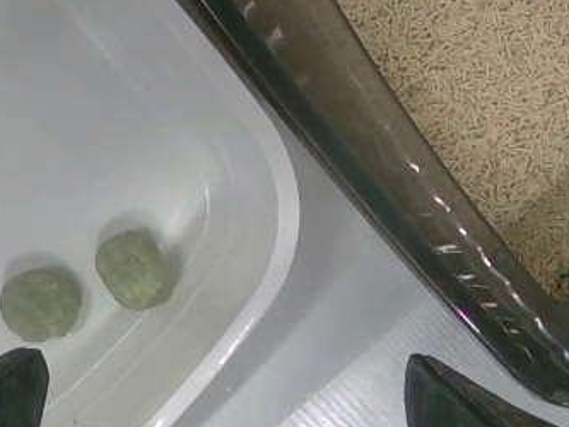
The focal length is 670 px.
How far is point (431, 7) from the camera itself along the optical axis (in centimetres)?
32.0

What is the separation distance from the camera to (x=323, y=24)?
238 millimetres

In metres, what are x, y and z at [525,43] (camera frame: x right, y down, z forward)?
(0.112, -0.079, 0.329)

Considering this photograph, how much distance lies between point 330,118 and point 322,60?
2.3 cm

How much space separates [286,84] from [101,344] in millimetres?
158

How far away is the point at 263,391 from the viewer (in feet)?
1.107

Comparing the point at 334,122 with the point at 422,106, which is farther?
the point at 422,106

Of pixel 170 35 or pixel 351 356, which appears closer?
pixel 170 35

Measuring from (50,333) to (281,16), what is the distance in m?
0.183

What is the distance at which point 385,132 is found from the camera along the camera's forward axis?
249 mm

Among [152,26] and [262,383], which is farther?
[262,383]

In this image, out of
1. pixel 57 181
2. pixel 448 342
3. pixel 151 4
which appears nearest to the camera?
pixel 151 4

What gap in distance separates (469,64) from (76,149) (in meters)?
0.189

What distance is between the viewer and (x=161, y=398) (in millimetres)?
262

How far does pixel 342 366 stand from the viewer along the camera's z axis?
34.2cm

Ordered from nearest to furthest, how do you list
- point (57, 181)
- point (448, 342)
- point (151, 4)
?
1. point (151, 4)
2. point (57, 181)
3. point (448, 342)

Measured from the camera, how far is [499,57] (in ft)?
1.074

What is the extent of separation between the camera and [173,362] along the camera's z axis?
1.026 feet

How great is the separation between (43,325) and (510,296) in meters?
0.208

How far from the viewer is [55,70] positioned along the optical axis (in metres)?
0.316

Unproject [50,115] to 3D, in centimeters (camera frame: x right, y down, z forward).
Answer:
(-11.1, -4.6, 31.7)

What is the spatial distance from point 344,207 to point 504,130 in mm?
85

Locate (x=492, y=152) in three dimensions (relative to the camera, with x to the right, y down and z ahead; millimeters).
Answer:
(100, -28, 334)
